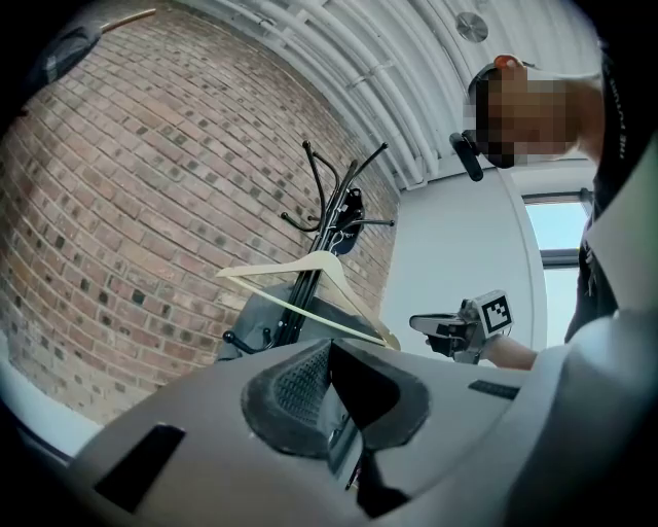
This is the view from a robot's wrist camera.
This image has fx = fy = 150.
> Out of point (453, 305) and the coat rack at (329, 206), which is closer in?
coat rack at (329, 206)
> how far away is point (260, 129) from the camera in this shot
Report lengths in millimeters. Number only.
555
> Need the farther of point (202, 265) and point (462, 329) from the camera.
point (202, 265)
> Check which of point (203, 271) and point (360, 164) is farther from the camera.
point (360, 164)
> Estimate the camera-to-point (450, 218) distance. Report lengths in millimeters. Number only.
1135
